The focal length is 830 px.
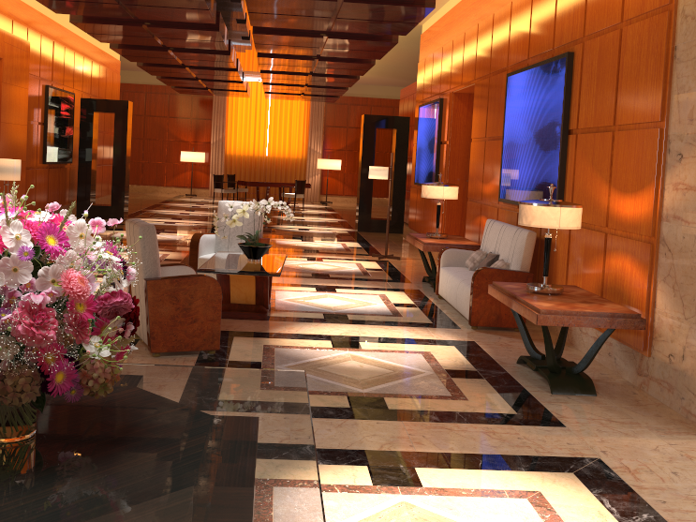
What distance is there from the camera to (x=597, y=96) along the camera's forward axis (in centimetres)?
685

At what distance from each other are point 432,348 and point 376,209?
64.4ft

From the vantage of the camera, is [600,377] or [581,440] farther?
[600,377]

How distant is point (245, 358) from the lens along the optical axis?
6186 millimetres

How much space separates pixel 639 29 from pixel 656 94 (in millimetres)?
614

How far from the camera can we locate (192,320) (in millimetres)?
6086

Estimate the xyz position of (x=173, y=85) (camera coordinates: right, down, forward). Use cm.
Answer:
(-476, -478, 2228)

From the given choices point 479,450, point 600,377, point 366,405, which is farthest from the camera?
point 600,377

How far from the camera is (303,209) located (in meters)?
23.7

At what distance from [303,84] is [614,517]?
17.9 metres

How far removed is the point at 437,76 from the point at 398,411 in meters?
9.58

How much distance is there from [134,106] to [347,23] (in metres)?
19.1

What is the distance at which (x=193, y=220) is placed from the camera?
18.1 m

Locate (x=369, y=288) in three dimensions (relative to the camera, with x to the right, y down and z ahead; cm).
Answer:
(25, 32, 994)

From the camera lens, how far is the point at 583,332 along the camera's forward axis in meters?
7.14

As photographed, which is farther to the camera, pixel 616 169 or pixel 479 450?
pixel 616 169

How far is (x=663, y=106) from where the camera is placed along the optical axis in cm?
571

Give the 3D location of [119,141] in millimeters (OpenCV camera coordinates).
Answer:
(-4763, -2494, 17031)

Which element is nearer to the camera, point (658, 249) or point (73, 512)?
point (73, 512)

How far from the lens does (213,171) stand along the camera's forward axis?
93.7ft

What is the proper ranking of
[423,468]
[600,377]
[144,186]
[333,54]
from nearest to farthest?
[423,468] < [600,377] < [333,54] < [144,186]

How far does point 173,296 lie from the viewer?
236 inches

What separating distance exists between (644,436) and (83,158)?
1441 cm
